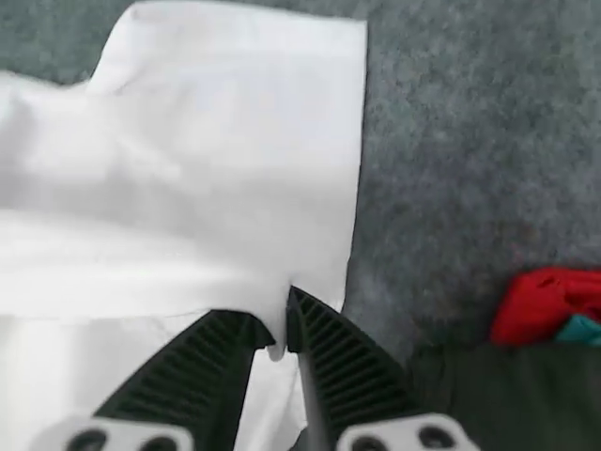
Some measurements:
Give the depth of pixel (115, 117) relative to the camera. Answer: Roughly 7.0 inches
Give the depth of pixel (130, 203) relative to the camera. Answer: Roughly 7.0 inches
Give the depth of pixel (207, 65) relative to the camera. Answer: Roughly 7.4 inches
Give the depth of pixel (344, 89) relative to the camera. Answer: Roughly 7.8 inches
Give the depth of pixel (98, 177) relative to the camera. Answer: Roughly 6.9 inches
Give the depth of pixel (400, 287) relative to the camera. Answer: Roughly 8.4 inches
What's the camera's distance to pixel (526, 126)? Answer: Roughly 8.4 inches
